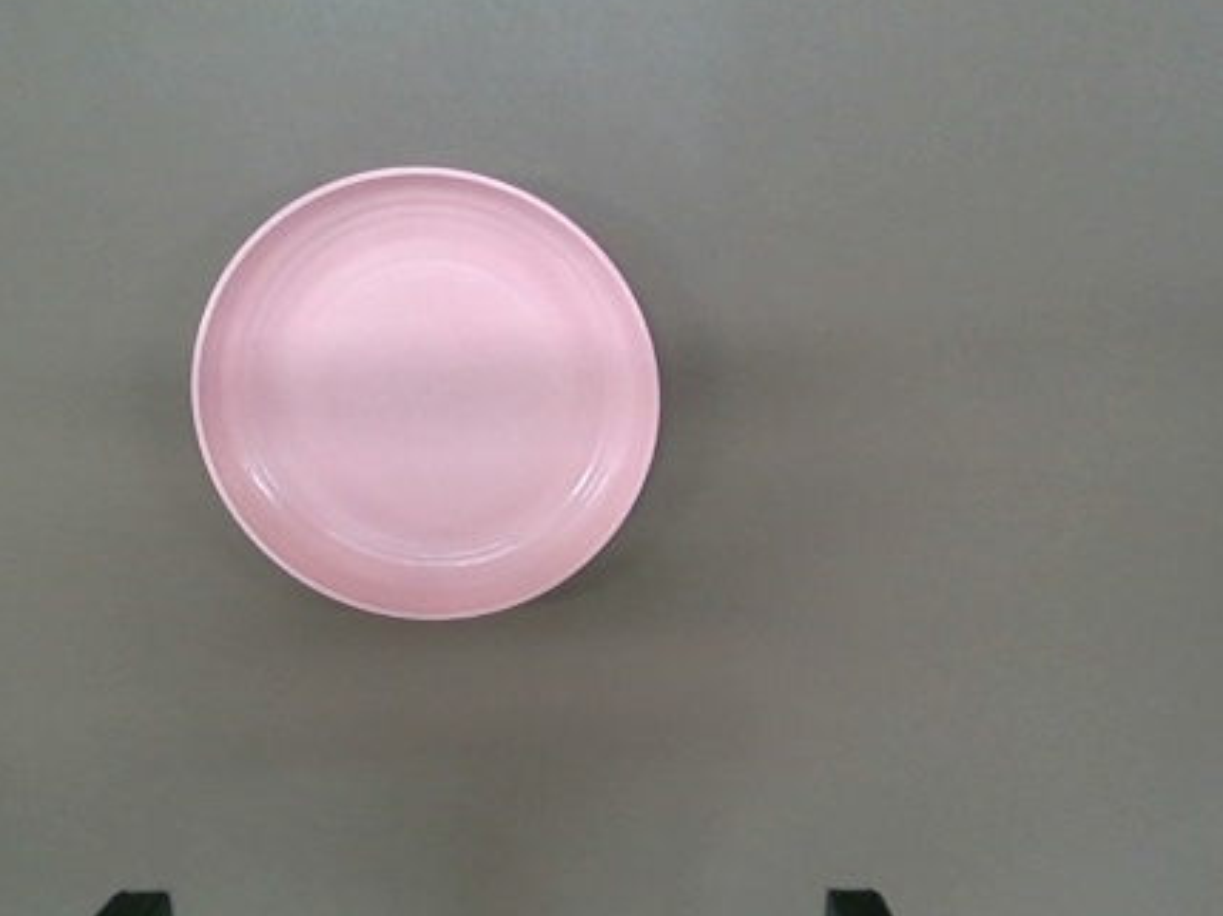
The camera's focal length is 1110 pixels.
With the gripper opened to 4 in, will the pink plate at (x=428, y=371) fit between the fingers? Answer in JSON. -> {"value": false}
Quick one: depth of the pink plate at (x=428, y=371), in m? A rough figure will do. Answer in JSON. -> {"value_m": 0.48}
